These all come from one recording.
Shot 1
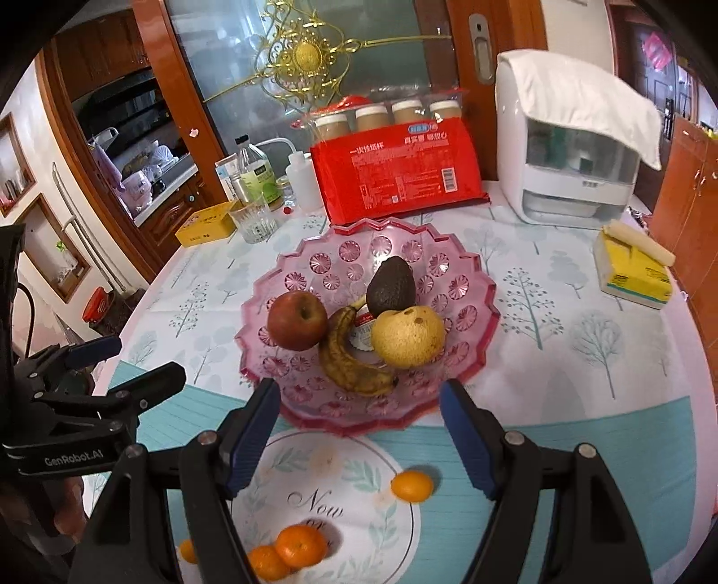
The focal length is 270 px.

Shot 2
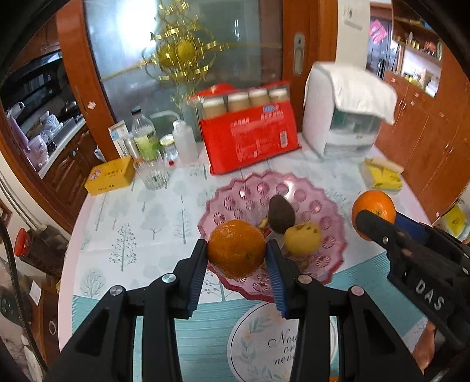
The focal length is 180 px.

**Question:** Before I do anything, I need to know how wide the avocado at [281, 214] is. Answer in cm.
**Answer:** 5.7

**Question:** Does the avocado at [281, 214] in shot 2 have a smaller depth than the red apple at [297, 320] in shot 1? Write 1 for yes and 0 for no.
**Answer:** 0

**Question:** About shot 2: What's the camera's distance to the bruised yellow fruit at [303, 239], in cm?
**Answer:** 29.0

